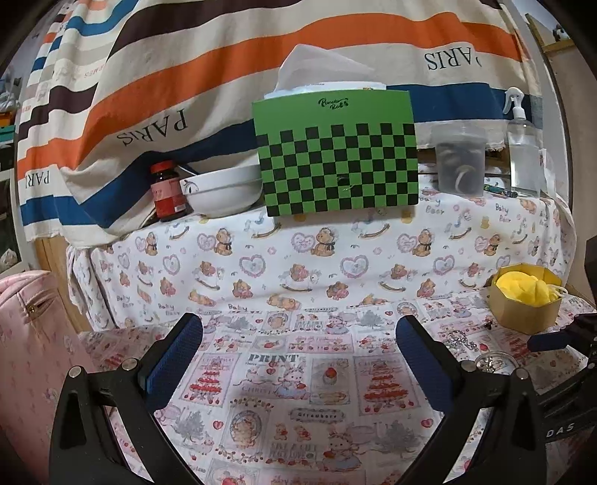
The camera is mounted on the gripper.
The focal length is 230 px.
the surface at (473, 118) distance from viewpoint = 244mm
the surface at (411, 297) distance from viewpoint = 293mm
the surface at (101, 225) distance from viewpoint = 283mm
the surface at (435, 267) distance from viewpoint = 273mm
